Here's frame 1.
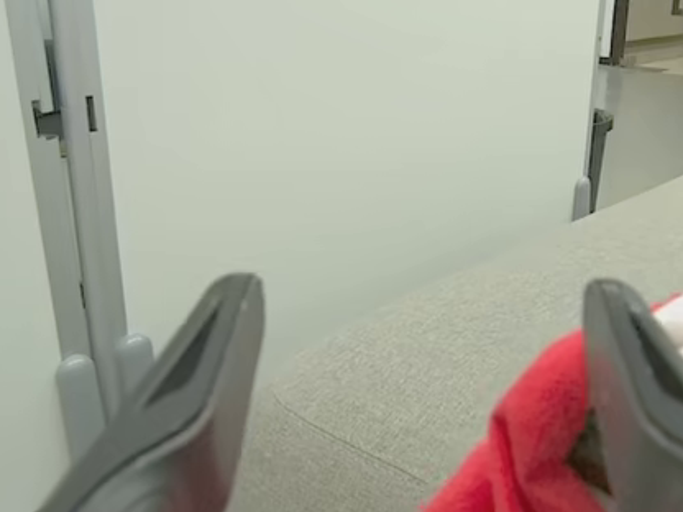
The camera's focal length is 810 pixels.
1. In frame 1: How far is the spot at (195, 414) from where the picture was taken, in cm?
The camera sees the spot at (195, 414) at a depth of 7.7 cm.
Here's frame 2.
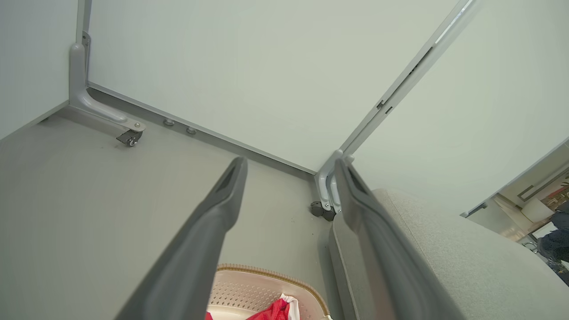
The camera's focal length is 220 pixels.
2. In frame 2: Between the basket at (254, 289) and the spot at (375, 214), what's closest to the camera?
Of the basket at (254, 289) and the spot at (375, 214), the shallower in depth is the spot at (375, 214).
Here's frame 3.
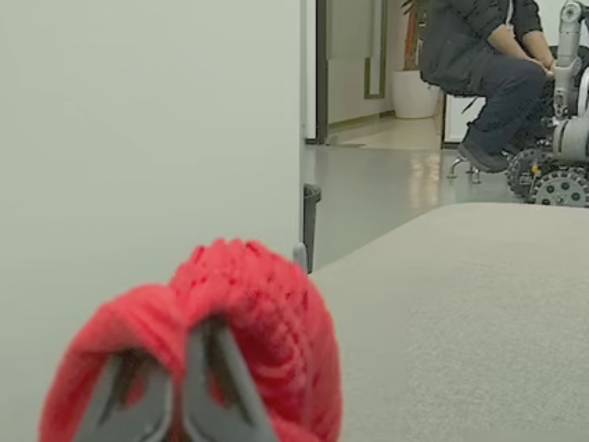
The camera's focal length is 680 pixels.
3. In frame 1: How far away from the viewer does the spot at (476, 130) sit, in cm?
The estimated depth of the spot at (476, 130) from the camera is 124.5 cm.
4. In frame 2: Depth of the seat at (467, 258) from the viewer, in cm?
Along the camera's viewing axis, the seat at (467, 258) is 50.2 cm out.
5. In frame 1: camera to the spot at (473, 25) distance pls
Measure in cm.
The photo places the spot at (473, 25) at a depth of 117.9 cm.
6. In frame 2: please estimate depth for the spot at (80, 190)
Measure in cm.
Along the camera's viewing axis, the spot at (80, 190) is 53.0 cm out.
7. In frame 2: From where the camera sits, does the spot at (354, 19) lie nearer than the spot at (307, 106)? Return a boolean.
True
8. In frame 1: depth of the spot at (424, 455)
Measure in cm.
Measured from the camera, the spot at (424, 455) is 50.6 cm away.
